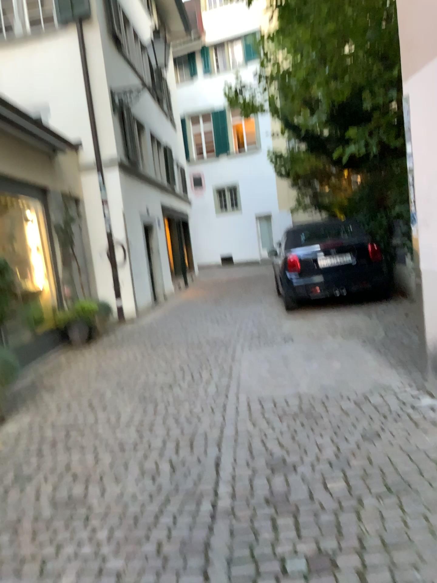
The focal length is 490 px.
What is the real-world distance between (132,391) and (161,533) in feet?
7.18

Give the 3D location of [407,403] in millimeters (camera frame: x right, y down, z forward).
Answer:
(1291, 802, 3309)

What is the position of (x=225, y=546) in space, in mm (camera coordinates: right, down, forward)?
(33, 1103, 2055)

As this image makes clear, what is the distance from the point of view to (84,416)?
3785mm

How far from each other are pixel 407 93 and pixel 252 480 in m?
2.65

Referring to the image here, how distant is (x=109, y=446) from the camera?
10.5 ft

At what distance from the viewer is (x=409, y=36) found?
3078mm

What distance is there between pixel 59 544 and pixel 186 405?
1770mm

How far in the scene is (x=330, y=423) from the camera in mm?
3156

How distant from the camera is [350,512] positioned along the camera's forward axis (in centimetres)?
216

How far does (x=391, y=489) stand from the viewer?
7.56ft

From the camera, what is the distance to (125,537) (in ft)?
7.16

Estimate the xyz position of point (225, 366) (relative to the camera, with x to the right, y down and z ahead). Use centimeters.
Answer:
(8, 82, 489)

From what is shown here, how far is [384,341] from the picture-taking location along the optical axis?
4.97 m

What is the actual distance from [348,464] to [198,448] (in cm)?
94

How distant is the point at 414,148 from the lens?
10.6ft

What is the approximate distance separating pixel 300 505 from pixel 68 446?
5.59 ft
